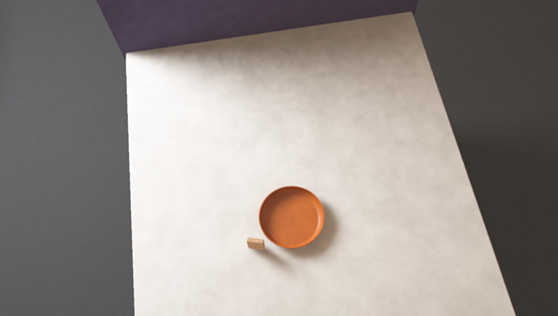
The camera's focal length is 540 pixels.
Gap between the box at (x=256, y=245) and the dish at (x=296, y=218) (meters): 0.012 meters
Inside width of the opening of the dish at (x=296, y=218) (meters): 0.143 meters
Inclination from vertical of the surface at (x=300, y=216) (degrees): 90°
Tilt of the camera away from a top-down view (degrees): 26°
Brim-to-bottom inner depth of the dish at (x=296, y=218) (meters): 0.020 meters
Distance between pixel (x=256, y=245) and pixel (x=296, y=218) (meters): 0.116 meters
